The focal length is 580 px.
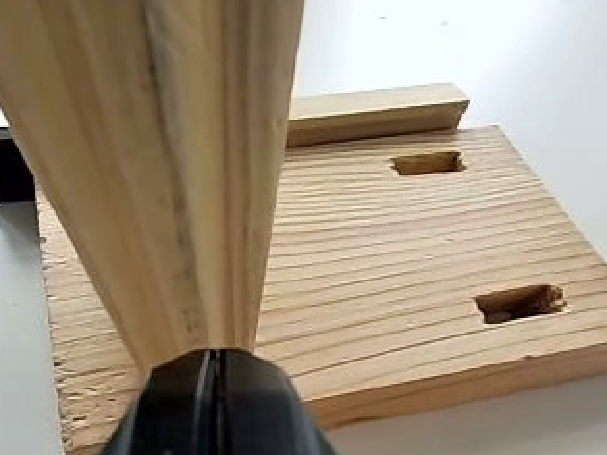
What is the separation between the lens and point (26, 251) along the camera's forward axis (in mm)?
252

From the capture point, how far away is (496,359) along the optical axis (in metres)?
0.22

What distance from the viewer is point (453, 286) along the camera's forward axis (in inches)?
9.44

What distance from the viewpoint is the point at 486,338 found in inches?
8.81

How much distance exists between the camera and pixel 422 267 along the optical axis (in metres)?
0.25

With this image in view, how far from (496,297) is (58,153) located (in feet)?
0.66

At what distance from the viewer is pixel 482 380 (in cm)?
22.1

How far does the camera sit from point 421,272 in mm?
243

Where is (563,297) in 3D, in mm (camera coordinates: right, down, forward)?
(103, 29, 244)

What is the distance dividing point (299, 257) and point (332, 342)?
0.140 ft

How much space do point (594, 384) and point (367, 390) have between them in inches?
4.24

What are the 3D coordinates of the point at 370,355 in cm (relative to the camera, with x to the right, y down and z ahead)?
(2.5, 4.6, 21.1)

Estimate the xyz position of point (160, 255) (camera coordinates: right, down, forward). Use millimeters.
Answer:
(-23, 4, 92)

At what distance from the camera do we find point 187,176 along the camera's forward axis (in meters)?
0.09

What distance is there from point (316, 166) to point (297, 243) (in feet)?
0.16

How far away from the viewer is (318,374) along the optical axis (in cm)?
20.2

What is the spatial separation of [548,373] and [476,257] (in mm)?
54
